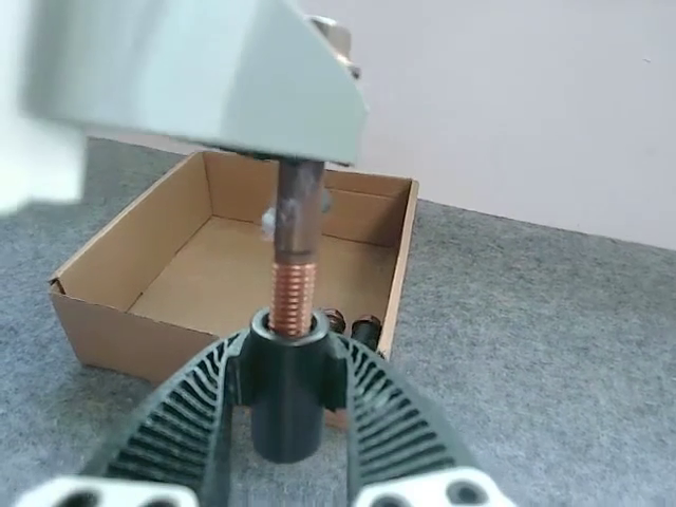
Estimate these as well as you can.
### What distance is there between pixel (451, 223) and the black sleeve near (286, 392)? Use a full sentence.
distance from pixel (451, 223) to the black sleeve near (286, 392) is roughly 36.5 centimetres

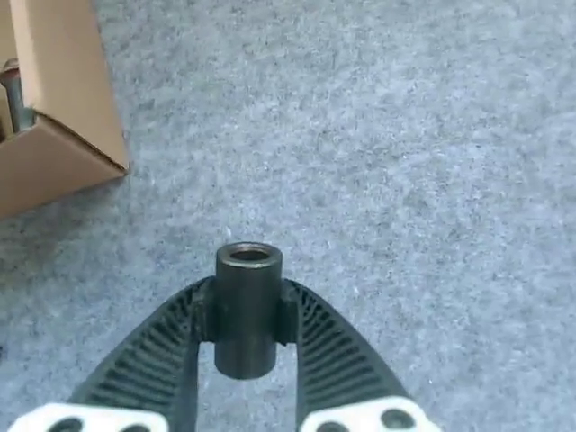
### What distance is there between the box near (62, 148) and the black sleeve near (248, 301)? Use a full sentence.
distance from the box near (62, 148) to the black sleeve near (248, 301) is roughly 10.3 centimetres

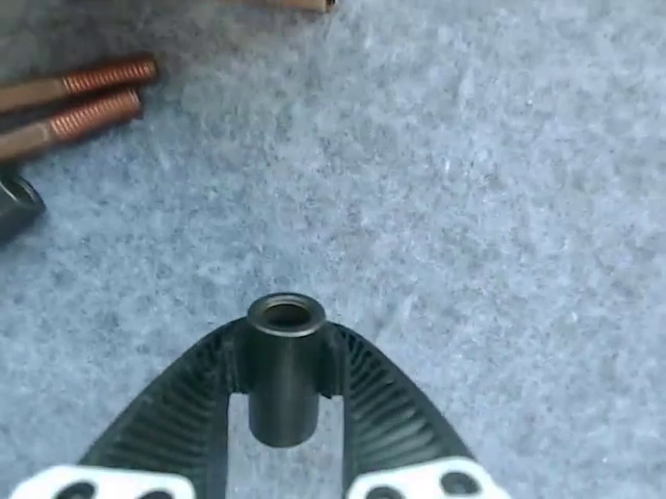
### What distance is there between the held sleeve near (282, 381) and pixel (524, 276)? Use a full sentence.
distance from the held sleeve near (282, 381) to pixel (524, 276) is roughly 8.5 centimetres

